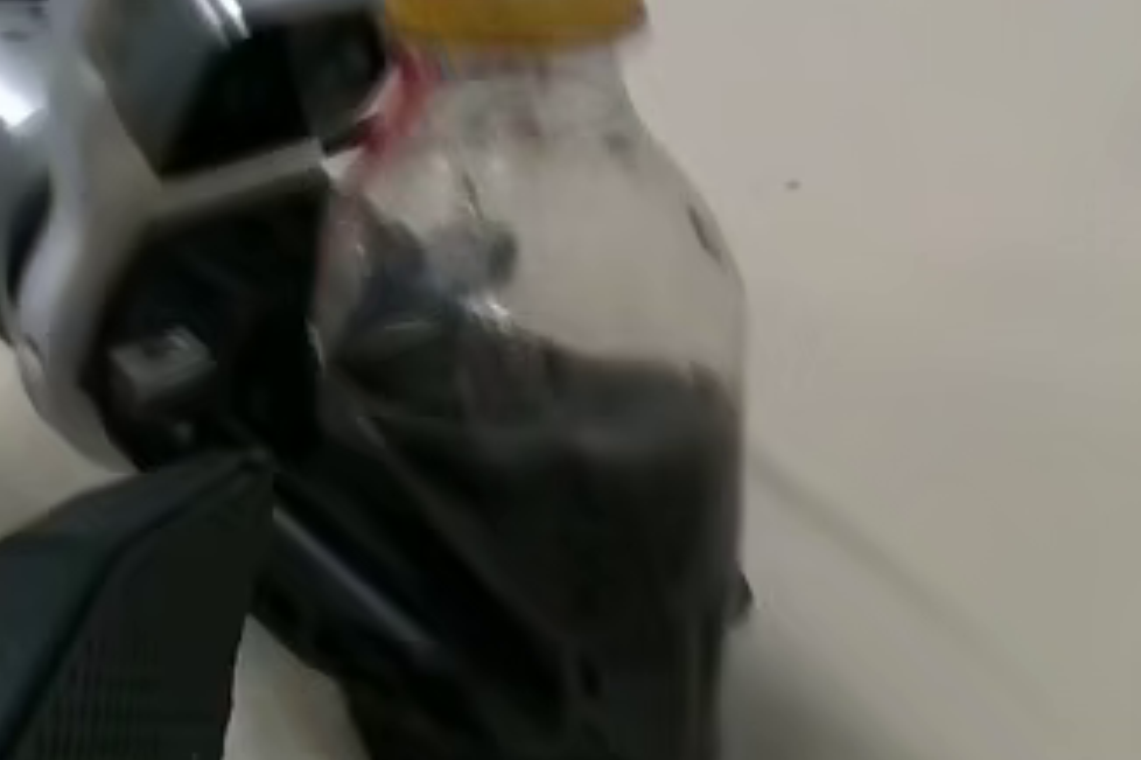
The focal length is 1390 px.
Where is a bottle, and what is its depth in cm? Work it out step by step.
Pixel: (526, 292)
Opposite edges: (323, 383), (743, 383)
Apparent size = 743 − 323 = 420 px
Actual size ≈ 5.4 cm
Depth = focal length × actual size / apparent size = 1390 × 5.4 / 420 = 17.9 cm
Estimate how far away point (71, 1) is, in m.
0.200
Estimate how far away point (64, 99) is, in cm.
20.7
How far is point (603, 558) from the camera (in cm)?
18.0
